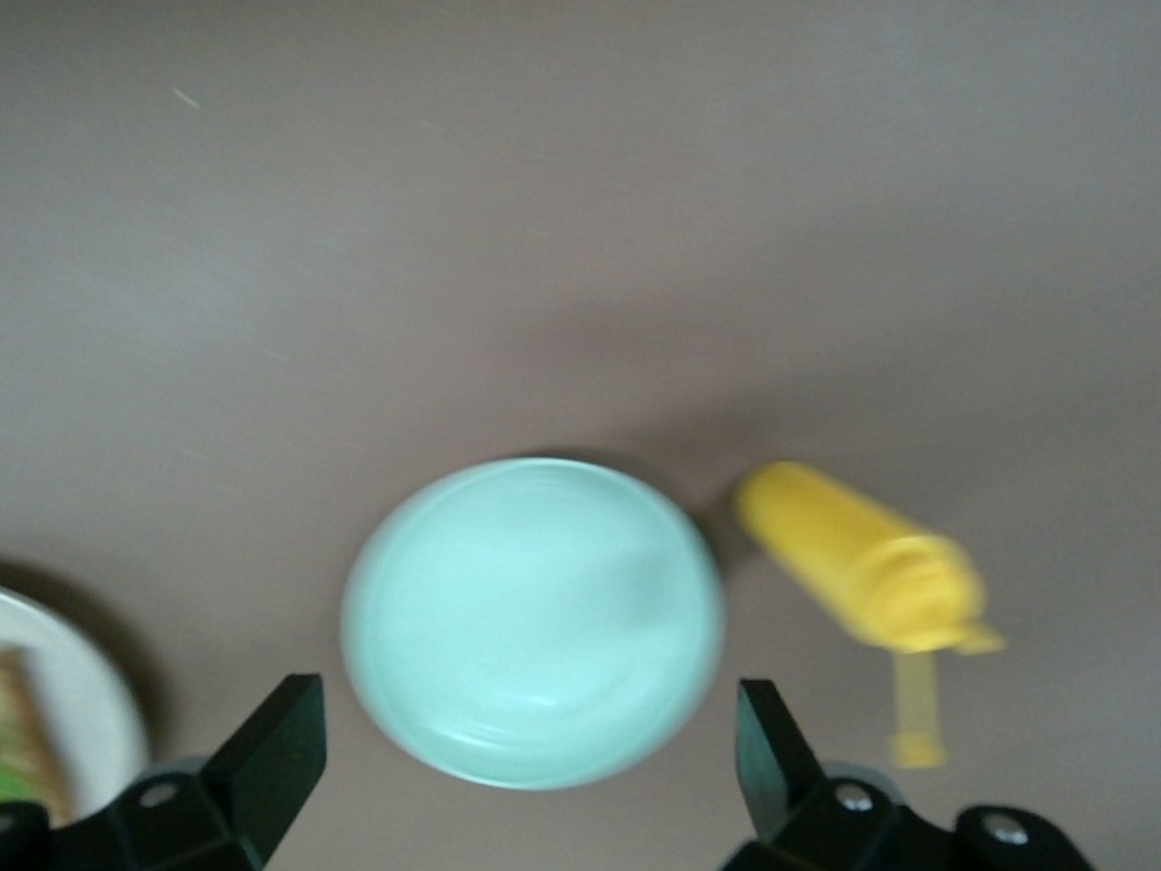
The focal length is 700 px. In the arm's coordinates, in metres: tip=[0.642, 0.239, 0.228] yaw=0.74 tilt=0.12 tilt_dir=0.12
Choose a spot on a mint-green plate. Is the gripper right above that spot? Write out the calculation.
Mint-green plate: at (534, 625)
Going straight down, the gripper lands at: (520, 476)
Gap right in the picture ≈ 0.005 m
Gap up in the picture ≈ -0.093 m
Picture right, in the arm's axes = (cos(yaw), sin(yaw)) = (cos(0.74), sin(0.74)) = (0.738, 0.674)
Picture up, in the arm's axes = (-sin(yaw), cos(yaw)) = (-0.674, 0.738)
Move = gap right × picture right + gap up × picture up = 0.005 × (0.738, 0.674) + (-0.093) × (-0.674, 0.738) = (0.066, -0.065) m
Goal = tip + move = (0.642, 0.239) + (0.066, -0.065) = (0.708, 0.174) m
Distance to move = √(0.066² + (-0.065)²) = 0.093 m
Lined up (within 0.02 m)? 0.093 ≥ 0.02, so no
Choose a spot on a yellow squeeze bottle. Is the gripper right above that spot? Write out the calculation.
Yellow squeeze bottle: at (900, 588)
Going straight down, the gripper lands at: (520, 476)
Gap right in the picture ≈ 0.141 m
Gap up in the picture ≈ -0.018 m
Picture right, in the arm's axes = (cos(yaw), sin(yaw)) = (cos(0.74), sin(0.74)) = (0.738, 0.674)
Picture up, in the arm's axes = (-sin(yaw), cos(yaw)) = (-0.674, 0.738)
Move = gap right × picture right + gap up × picture up = 0.141 × (0.738, 0.674) + (-0.018) × (-0.674, 0.738) = (0.116, 0.082) m
Goal = tip + move = (0.642, 0.239) + (0.116, 0.082) = (0.758, 0.321) m
Distance to move = √(0.116² + 0.082²) = 0.142 m
Lined up (within 0.02 m)? 0.142 ≥ 0.02, so no
